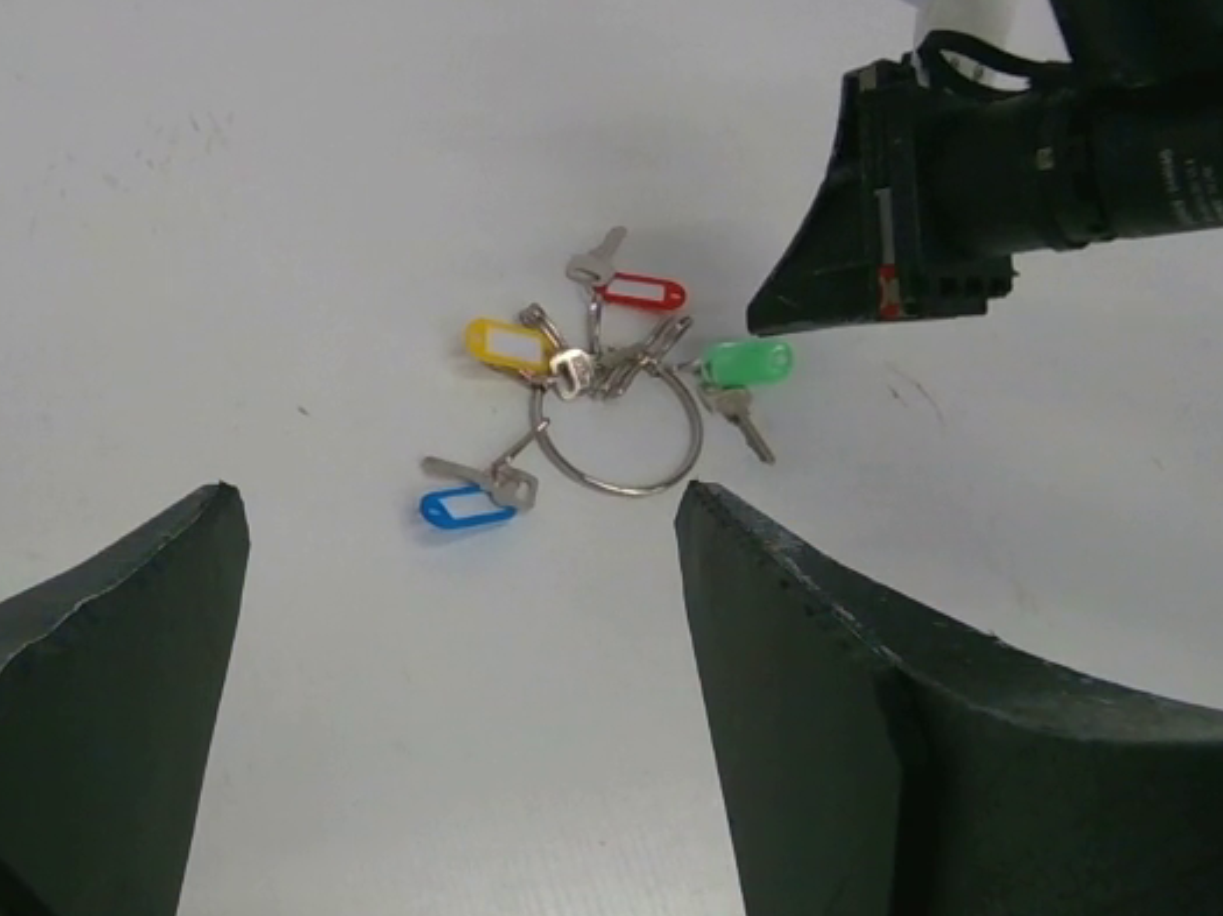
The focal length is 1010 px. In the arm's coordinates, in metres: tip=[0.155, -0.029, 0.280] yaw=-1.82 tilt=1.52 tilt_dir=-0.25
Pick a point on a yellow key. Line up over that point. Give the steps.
Yellow key: pixel (504, 346)
Going straight down, the gripper lands at: (379, 877)
Gap right in the picture ≈ 0.045 m
Gap up in the picture ≈ 0.238 m
Picture right, in the arm's axes = (cos(yaw), sin(yaw)) = (cos(-1.82), sin(-1.82)) = (-0.247, -0.969)
Picture up, in the arm's axes = (-sin(yaw), cos(yaw)) = (0.969, -0.247)
Move = gap right * picture right + gap up * picture up = 0.045 * (-0.247, -0.969) + 0.238 * (0.969, -0.247) = (0.220, -0.102) m
Target = tip + move = (0.155, -0.029) + (0.220, -0.102) = (0.375, -0.131) m
Length of the move = sqrt(0.220^2 + (-0.102)^2) = 0.242 m
Lined up to begin with (within 0.02 m)? 0.242 >= 0.02, so no
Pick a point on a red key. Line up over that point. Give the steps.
Red key: pixel (634, 290)
Going straight down, the gripper lands at: (379, 877)
Gap right in the picture ≈ 0.117 m
Gap up in the picture ≈ 0.291 m
Picture right, in the arm's axes = (cos(yaw), sin(yaw)) = (cos(-1.82), sin(-1.82)) = (-0.247, -0.969)
Picture up, in the arm's axes = (-sin(yaw), cos(yaw)) = (0.969, -0.247)
Move = gap right * picture right + gap up * picture up = 0.117 * (-0.247, -0.969) + 0.291 * (0.969, -0.247) = (0.253, -0.185) m
Target = tip + move = (0.155, -0.029) + (0.253, -0.185) = (0.408, -0.214) m
Length of the move = sqrt(0.253^2 + (-0.185)^2) = 0.313 m
Lined up to begin with (within 0.02 m)? 0.313 >= 0.02, so no
